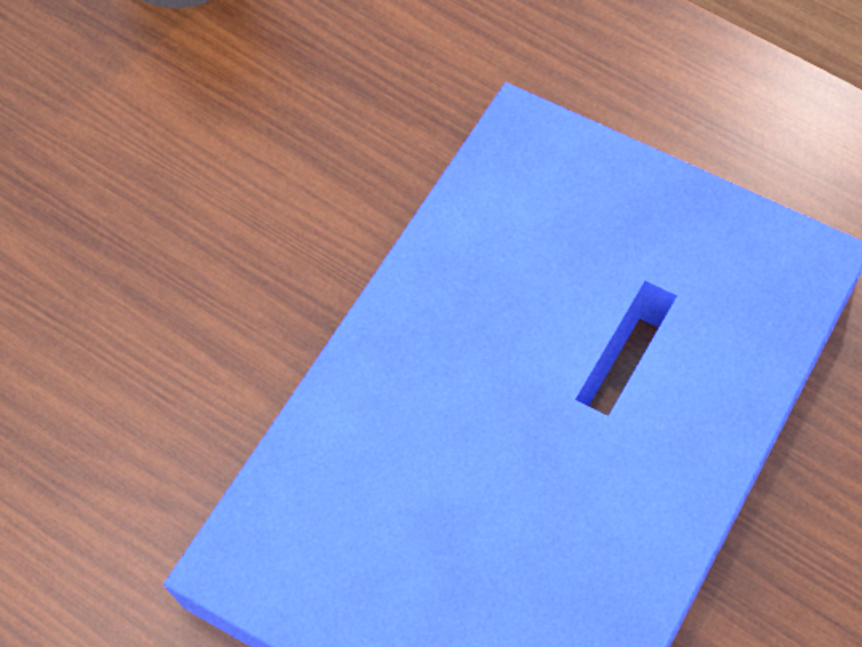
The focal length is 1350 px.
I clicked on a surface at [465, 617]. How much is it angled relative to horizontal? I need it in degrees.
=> 0°
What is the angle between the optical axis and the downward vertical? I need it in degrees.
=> 28°
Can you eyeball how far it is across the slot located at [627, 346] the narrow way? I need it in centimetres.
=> 1.1 centimetres
